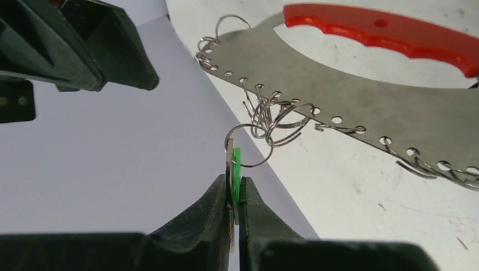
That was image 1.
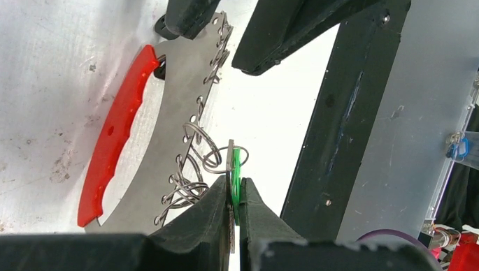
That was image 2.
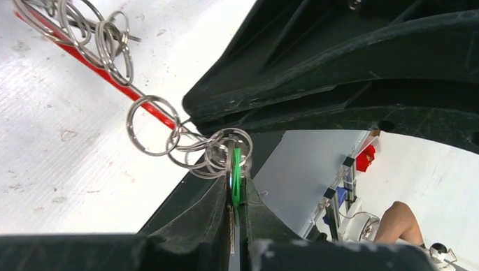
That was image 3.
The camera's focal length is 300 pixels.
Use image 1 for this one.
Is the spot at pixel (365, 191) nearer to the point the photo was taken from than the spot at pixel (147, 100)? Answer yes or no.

yes

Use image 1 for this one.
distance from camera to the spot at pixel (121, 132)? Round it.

Estimated at 73 cm.

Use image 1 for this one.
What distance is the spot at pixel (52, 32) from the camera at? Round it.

Close to 19 cm.

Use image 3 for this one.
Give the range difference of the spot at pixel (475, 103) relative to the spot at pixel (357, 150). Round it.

Approximately -87 cm.

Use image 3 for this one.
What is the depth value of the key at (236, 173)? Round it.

About 12 cm from the camera.

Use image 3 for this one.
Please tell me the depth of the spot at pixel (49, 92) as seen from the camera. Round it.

Somewhere near 23 cm.

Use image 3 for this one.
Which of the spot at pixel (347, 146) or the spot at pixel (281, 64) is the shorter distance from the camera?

the spot at pixel (281, 64)

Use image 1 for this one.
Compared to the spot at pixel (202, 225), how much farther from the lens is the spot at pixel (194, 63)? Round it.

The spot at pixel (194, 63) is farther by 75 cm.

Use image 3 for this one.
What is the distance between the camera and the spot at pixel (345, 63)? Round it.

Roughly 10 cm.

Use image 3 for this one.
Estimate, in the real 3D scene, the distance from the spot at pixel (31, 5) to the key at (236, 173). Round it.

I get 18 cm.

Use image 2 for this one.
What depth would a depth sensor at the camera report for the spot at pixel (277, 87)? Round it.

29 cm or so.

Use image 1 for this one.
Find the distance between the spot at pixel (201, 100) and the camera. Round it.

Roughly 78 cm from the viewpoint.

